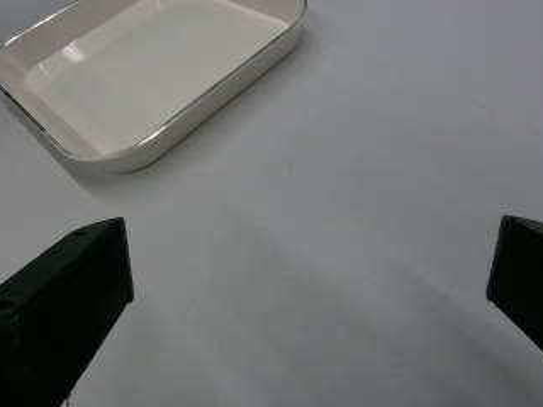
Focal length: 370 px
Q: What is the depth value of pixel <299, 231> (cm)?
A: Pixel <299, 231> sits about 14.0 cm away.
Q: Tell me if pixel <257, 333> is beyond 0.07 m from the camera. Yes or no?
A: yes
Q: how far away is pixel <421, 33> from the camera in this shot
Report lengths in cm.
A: Its depth is about 19.5 cm.
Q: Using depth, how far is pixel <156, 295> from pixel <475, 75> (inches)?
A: I'd say 6.7 in.
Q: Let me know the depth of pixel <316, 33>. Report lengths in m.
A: 0.210 m.
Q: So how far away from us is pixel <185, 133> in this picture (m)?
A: Maybe 0.172 m.
